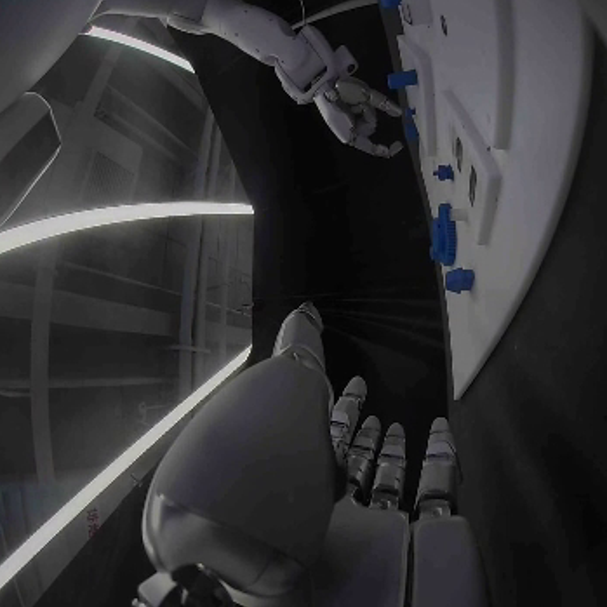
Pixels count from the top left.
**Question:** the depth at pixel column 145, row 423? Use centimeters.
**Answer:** 183.8 centimeters

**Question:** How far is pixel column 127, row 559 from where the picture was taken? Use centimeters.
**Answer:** 44.2 centimeters

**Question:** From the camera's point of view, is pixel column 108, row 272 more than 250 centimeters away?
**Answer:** No

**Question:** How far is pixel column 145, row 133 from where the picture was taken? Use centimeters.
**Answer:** 219.6 centimeters

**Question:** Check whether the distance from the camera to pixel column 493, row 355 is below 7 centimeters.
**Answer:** No

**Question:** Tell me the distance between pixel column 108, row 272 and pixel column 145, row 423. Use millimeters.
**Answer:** 1204 millimeters

